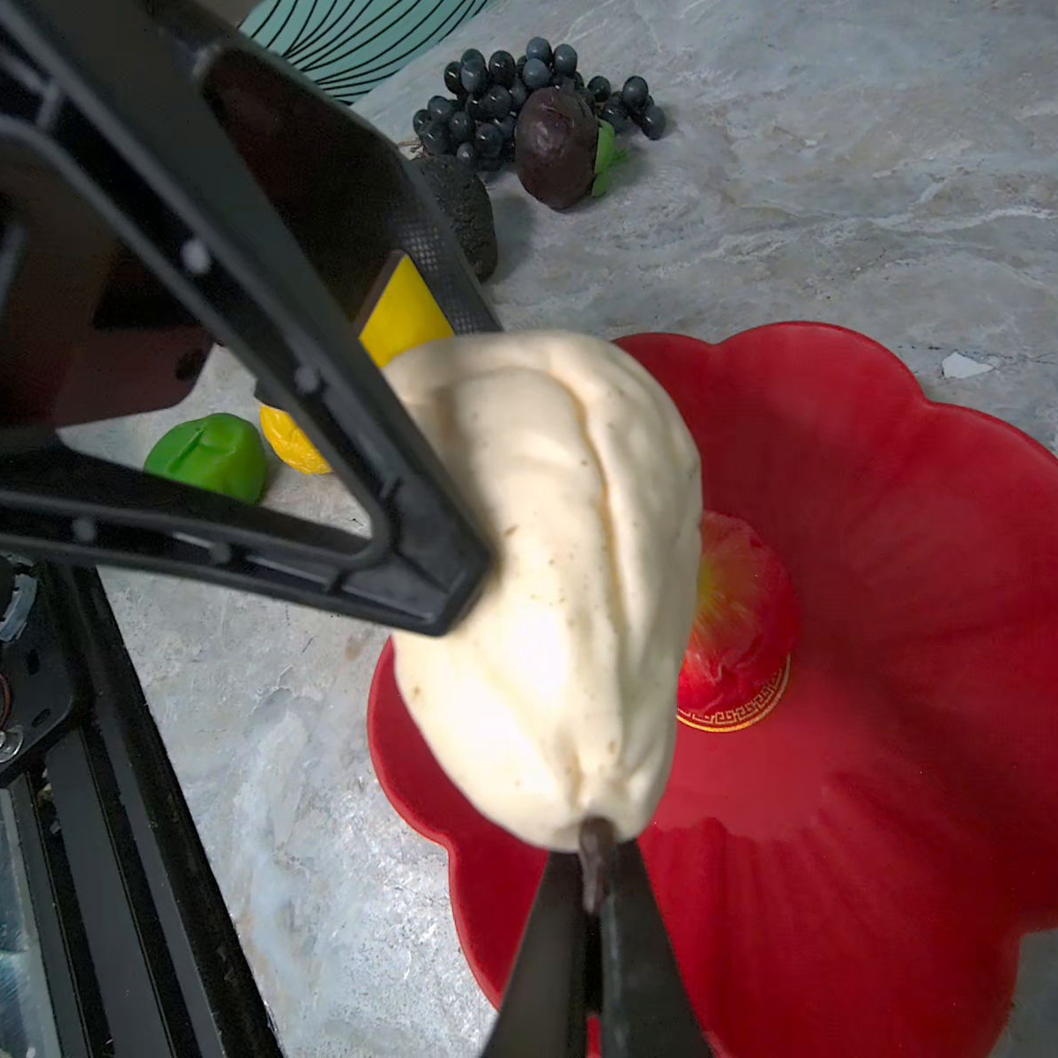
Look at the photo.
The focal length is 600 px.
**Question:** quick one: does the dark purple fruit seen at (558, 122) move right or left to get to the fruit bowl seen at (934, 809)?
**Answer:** right

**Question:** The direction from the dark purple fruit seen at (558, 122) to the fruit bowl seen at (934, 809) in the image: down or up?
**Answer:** down

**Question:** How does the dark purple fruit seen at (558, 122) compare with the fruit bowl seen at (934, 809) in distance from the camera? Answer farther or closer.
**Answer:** farther

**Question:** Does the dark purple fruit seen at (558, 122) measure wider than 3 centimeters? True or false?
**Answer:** true

